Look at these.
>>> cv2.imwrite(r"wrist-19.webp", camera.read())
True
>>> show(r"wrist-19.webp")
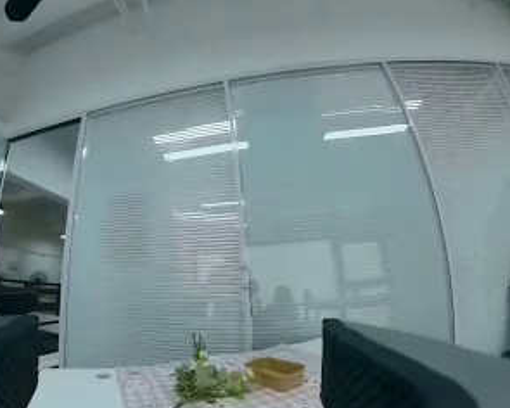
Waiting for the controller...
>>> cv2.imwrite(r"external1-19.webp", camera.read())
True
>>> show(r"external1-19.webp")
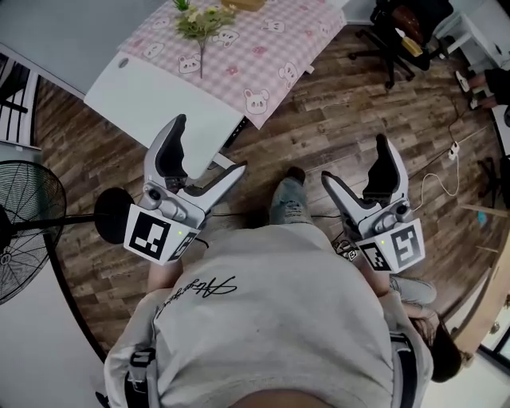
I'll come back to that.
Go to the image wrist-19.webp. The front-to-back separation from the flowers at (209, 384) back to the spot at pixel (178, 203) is 0.86 metres.
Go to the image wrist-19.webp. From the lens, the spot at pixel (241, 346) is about 1.24 metres away.
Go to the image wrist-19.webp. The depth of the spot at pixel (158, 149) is 1.53 metres.
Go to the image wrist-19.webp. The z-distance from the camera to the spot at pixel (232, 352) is 1.24 metres.
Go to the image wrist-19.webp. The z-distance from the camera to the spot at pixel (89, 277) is 1.31 metres.
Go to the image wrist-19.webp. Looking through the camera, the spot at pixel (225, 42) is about 1.72 metres away.
